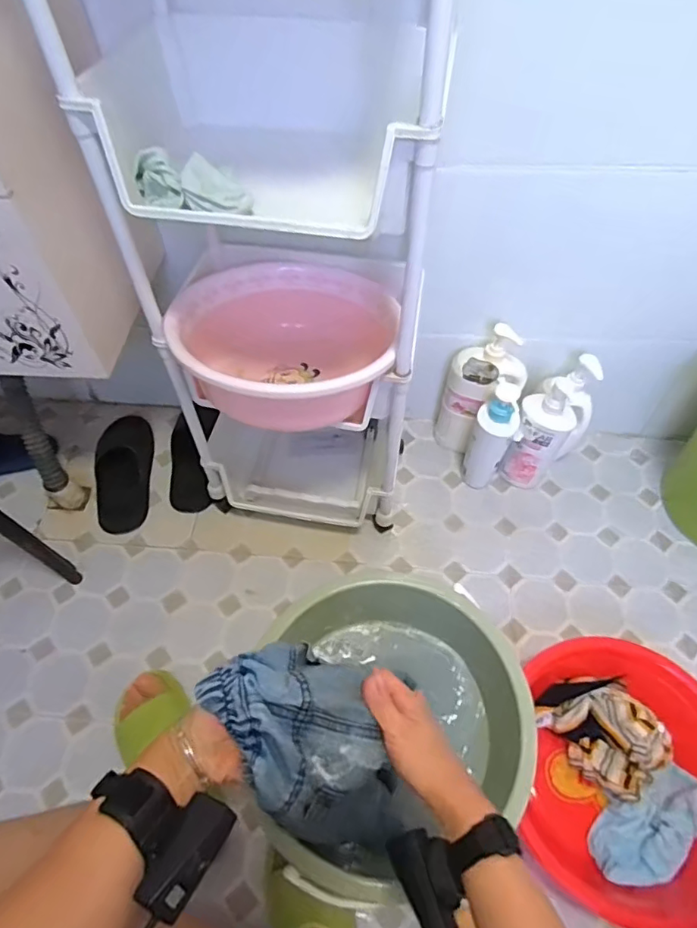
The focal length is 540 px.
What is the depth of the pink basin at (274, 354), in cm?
75.0
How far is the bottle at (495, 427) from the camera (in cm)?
98.0
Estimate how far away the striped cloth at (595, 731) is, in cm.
78.8
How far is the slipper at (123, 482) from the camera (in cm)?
105.5
